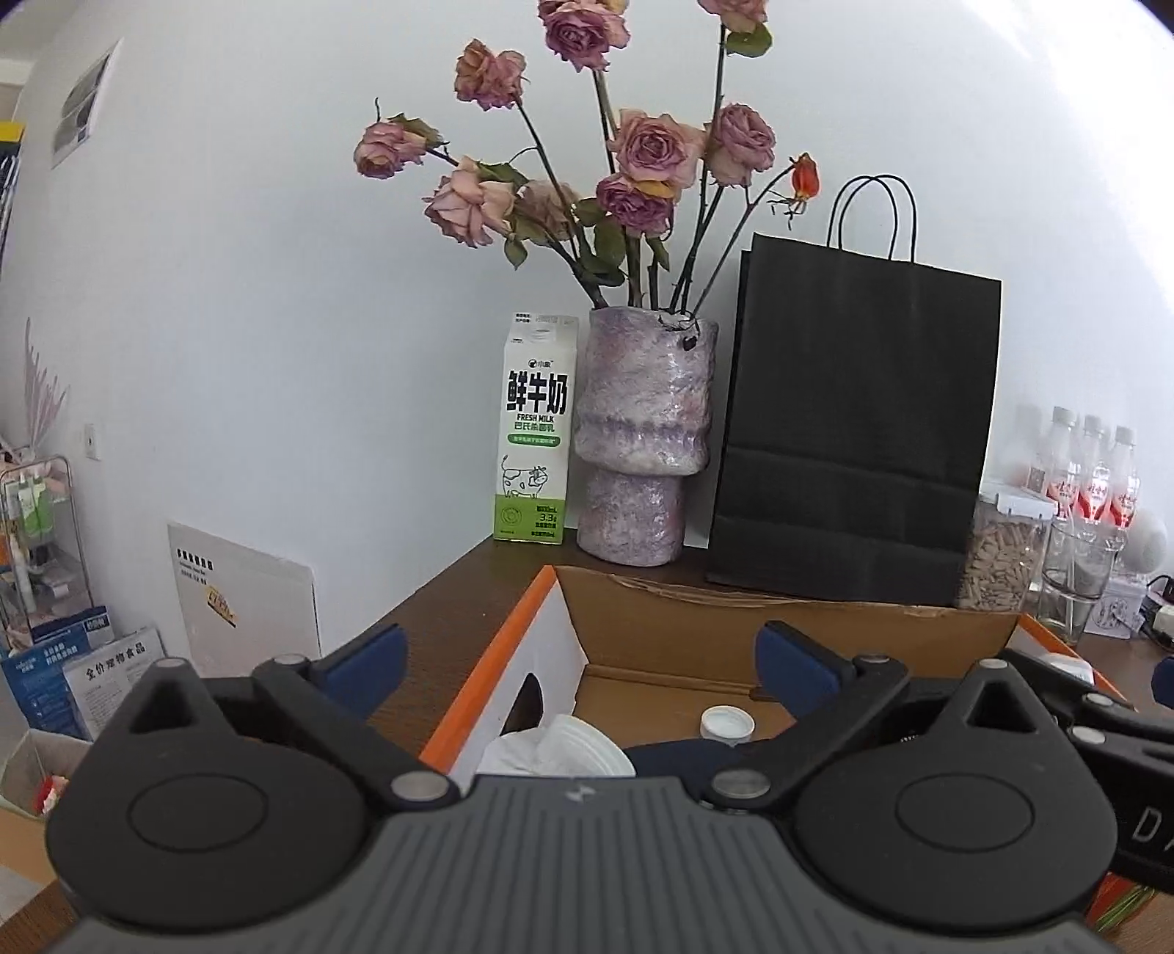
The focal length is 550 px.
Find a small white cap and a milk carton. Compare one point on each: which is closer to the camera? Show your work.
Small white cap: pixel (723, 723), depth ≈ 27.8 cm
Milk carton: pixel (544, 343), depth ≈ 52.8 cm
Depths: 27.8 < 52.8
Closer: small white cap
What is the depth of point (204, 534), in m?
0.850
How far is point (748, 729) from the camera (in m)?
0.272
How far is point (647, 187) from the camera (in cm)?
36.4
